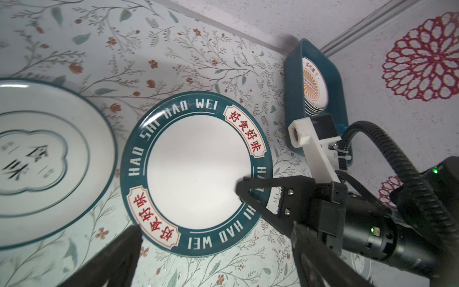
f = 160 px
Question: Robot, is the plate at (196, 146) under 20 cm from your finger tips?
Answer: Yes

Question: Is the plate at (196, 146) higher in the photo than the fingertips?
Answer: Yes

